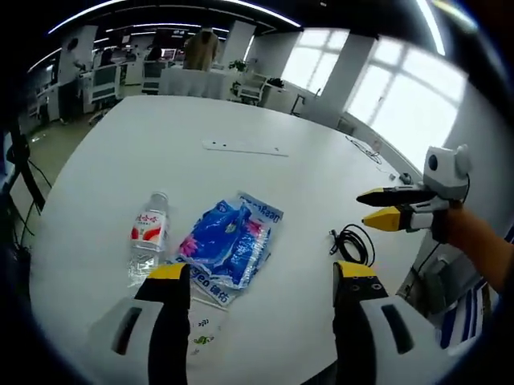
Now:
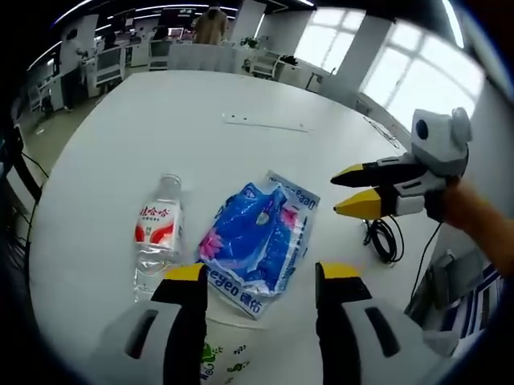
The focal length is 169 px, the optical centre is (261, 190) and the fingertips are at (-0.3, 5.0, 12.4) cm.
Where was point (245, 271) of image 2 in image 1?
[213, 265]
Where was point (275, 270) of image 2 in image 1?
[240, 269]
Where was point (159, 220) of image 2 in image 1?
[150, 224]
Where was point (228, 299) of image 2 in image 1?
[200, 288]
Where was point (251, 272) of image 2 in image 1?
[218, 267]
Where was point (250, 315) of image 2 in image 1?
[218, 303]
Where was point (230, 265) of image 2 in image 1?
[202, 262]
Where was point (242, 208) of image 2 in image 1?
[215, 220]
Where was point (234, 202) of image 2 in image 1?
[209, 215]
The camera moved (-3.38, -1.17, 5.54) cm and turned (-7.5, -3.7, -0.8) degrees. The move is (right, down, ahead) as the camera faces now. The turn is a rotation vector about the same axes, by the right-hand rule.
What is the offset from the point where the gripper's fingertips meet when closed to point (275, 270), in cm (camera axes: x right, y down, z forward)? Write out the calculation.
Same point in image 1: (240, 269)
Lens distortion: small
Corrected for the turn = (240, 269) rotated by (7.5, 3.7, 0.8) degrees = (251, 243)
Disparity in y = 243 - 270 = -27 px
Pixels from centre = 243 - 190 = 53 px
Depth = (focal length × move down - pixels from centre × move ahead) / disparity = (169 × (-1.17) - 53 × 5.54) / (-27) = (-197.73 - 293.62) / (-27) = -491.35 / (-27) = 18.2 cm
Right of the camera ≈ 1.7 cm
Down from the camera ≈ 9.4 cm
From the fingertips = (right, down, depth) - fingertips = (1.7, 9.4, 18.2) - (-0.3, 5.0, 12.4) = (2.0, 4.4, 5.8) cm
Between the fingers? no
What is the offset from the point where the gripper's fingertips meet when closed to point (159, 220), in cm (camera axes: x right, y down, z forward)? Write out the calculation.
Same point in image 1: (150, 224)
Lens distortion: too large to triangulate
Depth ≈ 14.4 cm
Right of the camera ≈ -10.1 cm
Down from the camera ≈ 2.9 cm
From the fingertips = (right, down, depth) - fingertips = (-10.1, 2.9, 14.4) - (-0.3, 5.0, 12.4) = (-9.8, -2.1, 2.0) cm
Between the fingers? no
